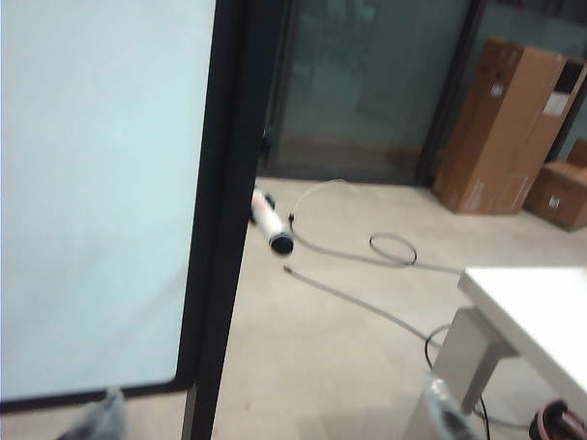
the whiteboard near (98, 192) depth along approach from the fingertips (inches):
7
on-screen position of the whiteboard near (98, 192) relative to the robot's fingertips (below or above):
above
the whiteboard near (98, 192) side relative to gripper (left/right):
left
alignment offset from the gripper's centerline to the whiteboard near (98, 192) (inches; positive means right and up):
[-5, -2]
